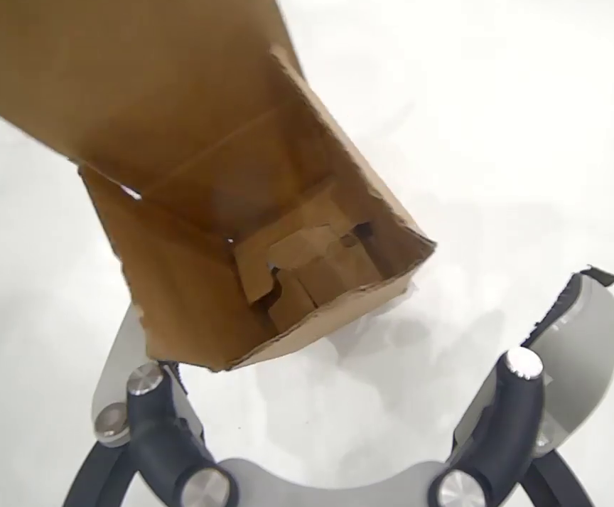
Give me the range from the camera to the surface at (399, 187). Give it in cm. Maybe 19.6 cm.
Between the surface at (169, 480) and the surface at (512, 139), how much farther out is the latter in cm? Roughly 11.4 cm farther from the camera.
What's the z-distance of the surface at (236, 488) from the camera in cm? 5.8 cm from the camera.
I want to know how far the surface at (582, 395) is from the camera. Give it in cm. 6.7 cm from the camera.
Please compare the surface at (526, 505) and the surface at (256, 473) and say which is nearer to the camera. The closer one is the surface at (256, 473).
